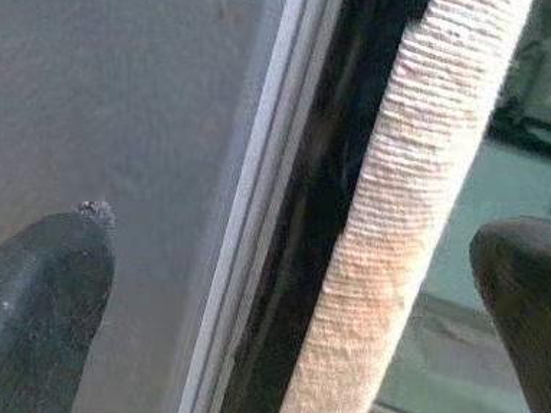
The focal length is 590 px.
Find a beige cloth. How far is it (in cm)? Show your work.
Pixel: (452, 56)
Endpoints: (367, 156), (457, 192)
Size in the image = √((457 - 367)² + (192 - 156)²) = 97 px
Physical size ≈ 1.6 cm
Distance from the camera = focal length · physical size / size in the image = 590 · 1.6 / 97 = 9.7 cm
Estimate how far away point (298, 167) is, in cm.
9.7
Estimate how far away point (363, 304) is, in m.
0.097
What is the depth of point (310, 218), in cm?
9.9
